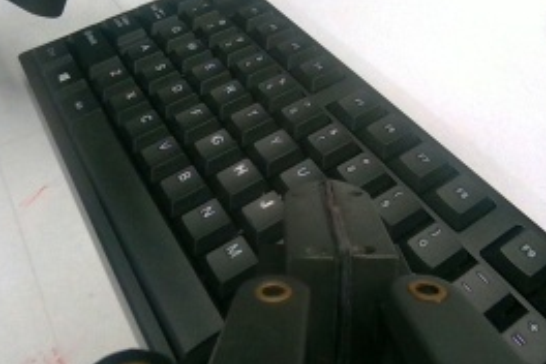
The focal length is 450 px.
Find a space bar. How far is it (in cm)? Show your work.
Location: (185, 309)
Endpoints: (125, 249), (168, 228)
Size in pixels = √((168 - 125)² + (249 - 228)²) = 48 px
Real size ≈ 1.6 cm
Depth = focal length · real size / size in pixels = 450 · 1.6 / 48 = 15.0 cm
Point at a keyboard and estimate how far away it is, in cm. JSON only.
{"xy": [207, 112], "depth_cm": 18.8}
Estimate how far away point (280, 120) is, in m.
0.187
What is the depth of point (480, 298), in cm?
13.3
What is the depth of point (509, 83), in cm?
22.3
